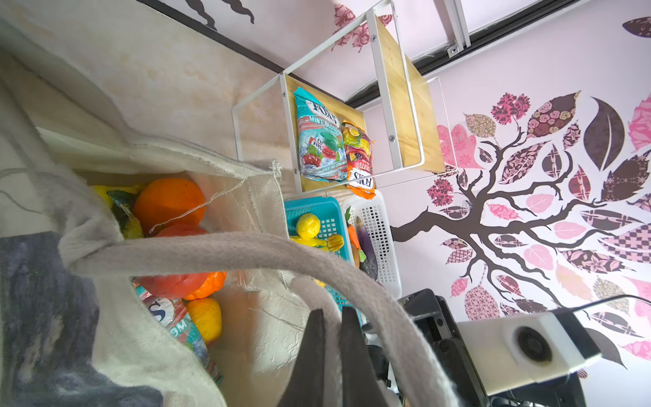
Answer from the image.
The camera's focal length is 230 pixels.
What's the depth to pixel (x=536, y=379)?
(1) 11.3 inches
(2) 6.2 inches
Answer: 2
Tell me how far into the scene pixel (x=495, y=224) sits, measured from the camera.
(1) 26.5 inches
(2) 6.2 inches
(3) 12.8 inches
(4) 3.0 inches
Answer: 1
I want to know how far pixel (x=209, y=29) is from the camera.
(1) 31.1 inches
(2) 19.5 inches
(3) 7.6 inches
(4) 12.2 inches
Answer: 2
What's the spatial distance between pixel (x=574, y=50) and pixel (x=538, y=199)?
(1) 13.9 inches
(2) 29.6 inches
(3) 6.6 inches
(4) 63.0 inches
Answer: 1
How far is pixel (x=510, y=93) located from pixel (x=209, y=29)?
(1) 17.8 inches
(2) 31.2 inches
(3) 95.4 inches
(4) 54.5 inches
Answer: 2
